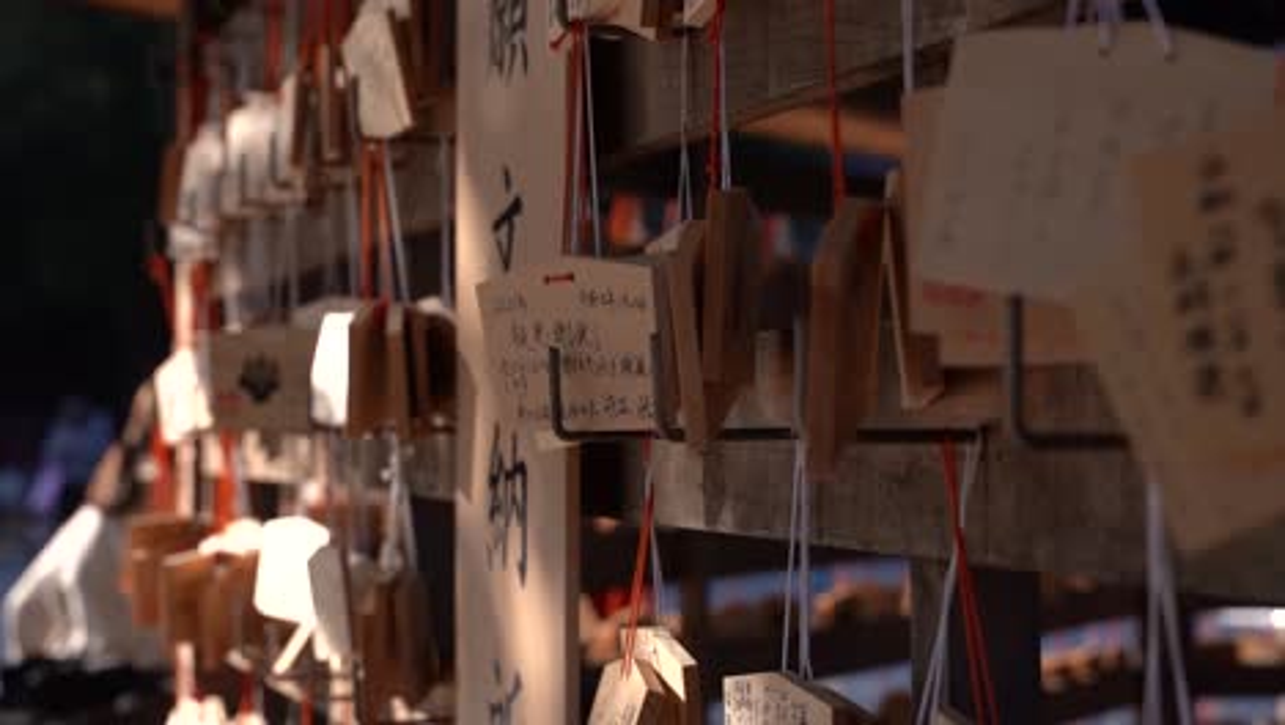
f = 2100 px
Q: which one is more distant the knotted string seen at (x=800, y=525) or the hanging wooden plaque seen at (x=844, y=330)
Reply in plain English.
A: The knotted string is the farther one.
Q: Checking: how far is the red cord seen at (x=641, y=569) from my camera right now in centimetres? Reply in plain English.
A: I'd say 95.9 cm.
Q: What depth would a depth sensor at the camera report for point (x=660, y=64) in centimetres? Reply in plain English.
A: About 100.6 cm.
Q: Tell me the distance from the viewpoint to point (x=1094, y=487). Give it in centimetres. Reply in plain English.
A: The camera is 75.6 cm from point (x=1094, y=487).
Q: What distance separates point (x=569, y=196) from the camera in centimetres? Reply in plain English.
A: The camera is 101.7 cm from point (x=569, y=196).
